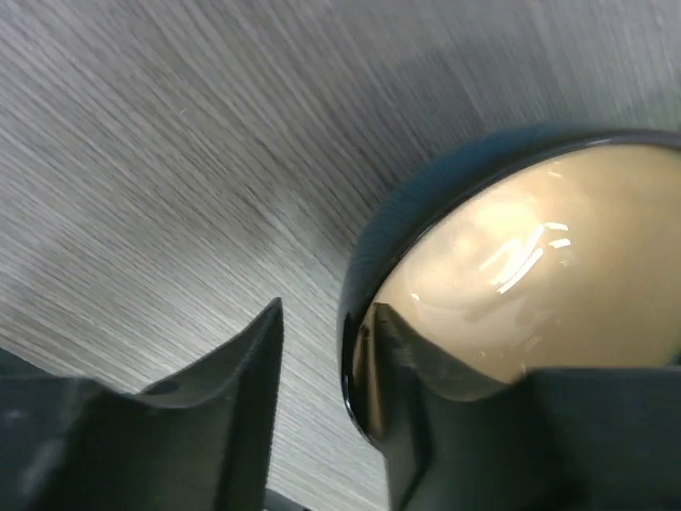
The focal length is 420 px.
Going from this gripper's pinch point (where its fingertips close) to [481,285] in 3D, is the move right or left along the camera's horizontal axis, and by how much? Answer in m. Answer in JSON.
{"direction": "right", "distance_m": 0.060}

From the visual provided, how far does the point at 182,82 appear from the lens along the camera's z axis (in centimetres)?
12.7

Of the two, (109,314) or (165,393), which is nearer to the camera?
(165,393)

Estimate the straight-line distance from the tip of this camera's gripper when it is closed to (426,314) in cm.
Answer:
4.2

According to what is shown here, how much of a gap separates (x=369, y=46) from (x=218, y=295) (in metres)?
0.108

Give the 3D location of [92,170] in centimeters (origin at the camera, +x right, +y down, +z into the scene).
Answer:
(-8.2, -2.8, 13.5)

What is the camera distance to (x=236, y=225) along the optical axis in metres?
0.155

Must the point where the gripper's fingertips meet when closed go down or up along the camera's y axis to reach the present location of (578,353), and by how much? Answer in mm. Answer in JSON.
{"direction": "down", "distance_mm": 19}

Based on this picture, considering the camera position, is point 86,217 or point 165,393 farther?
point 86,217

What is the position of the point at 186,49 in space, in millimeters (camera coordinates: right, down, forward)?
(-46, -62, 122)

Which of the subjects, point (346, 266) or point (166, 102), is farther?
point (346, 266)

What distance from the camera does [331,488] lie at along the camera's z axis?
0.848 feet

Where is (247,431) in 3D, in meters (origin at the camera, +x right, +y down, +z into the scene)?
(-0.018, 0.034, 0.081)

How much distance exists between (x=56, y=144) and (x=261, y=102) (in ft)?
0.213

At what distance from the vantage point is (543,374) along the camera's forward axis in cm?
3.7

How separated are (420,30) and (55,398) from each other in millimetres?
138

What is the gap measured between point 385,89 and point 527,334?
11.2 centimetres

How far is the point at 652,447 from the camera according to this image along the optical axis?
0.103 feet

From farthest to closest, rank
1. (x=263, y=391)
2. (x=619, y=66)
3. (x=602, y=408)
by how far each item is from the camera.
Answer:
(x=619, y=66), (x=263, y=391), (x=602, y=408)

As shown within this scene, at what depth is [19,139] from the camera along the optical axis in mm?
127

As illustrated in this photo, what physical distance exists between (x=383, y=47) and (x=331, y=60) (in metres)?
0.017

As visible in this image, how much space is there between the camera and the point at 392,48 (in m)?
0.133

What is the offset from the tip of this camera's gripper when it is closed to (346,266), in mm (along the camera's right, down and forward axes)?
(5, -15, 24)

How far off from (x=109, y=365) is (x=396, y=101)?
15.9 cm

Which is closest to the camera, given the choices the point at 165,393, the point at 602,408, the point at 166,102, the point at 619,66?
the point at 602,408

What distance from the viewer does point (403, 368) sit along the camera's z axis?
0.087 meters

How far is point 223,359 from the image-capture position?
9.2 cm
